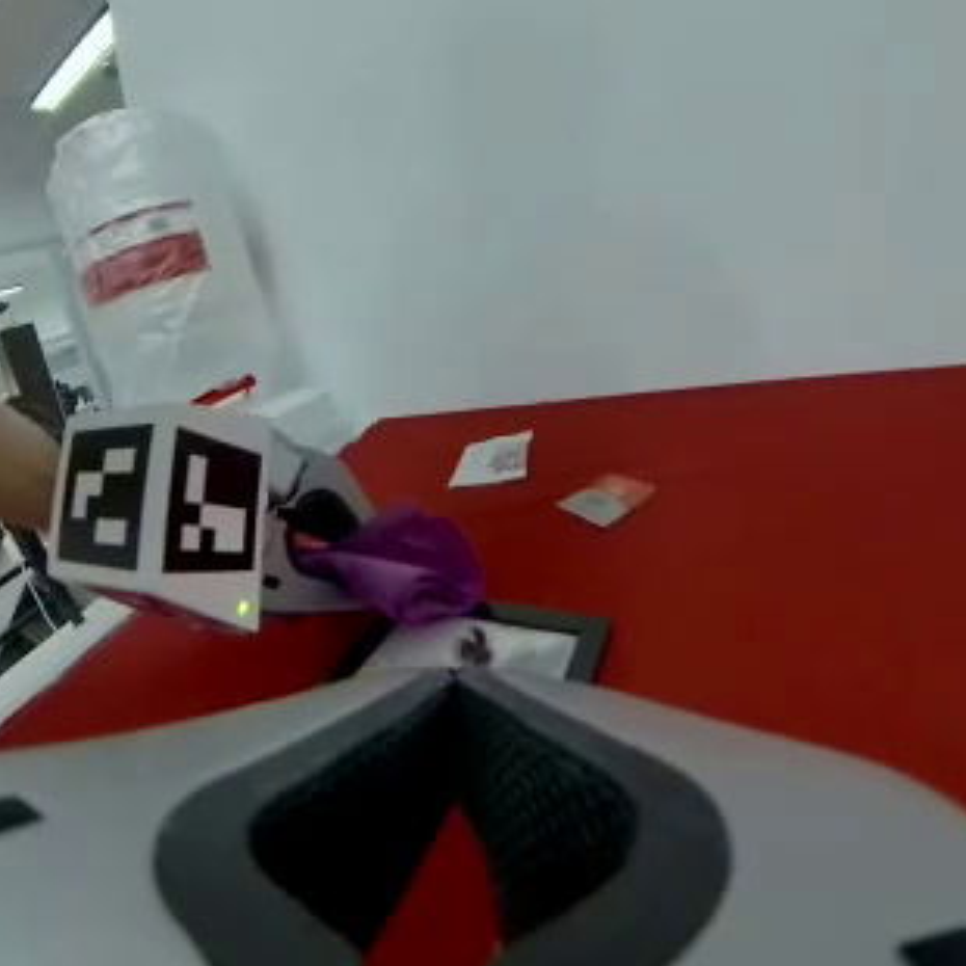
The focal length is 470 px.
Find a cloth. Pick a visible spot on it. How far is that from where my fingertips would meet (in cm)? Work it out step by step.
Where the fingertips would meet: pixel (417, 658), depth ~ 10.7 cm
Cloth: pixel (412, 568), depth ~ 26.6 cm
Ahead = object depth - fingertip depth = 26.6 - 10.7 = 15.9 cm
Right of the fingertips ~ -1.3 cm
Down from the fingertips ~ 2.3 cm
Total distance = sqrt(ahead**2 + right**2 + down**2) = sqrt(15.9**2 + (-1.3)**2 + 2.3**2) = 16.1 cm
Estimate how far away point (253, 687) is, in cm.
28.7
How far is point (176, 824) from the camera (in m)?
0.04
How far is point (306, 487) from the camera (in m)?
0.26
